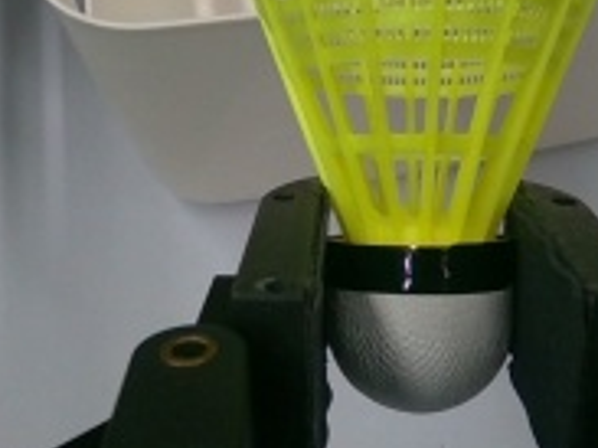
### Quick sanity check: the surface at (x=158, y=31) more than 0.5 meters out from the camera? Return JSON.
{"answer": false}

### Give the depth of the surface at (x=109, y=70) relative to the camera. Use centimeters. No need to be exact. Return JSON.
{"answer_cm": 22}

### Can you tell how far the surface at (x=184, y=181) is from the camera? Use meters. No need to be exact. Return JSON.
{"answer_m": 0.30}

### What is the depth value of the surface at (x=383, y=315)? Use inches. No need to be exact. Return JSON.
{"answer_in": 3}

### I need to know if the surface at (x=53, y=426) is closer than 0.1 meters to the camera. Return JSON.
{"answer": false}

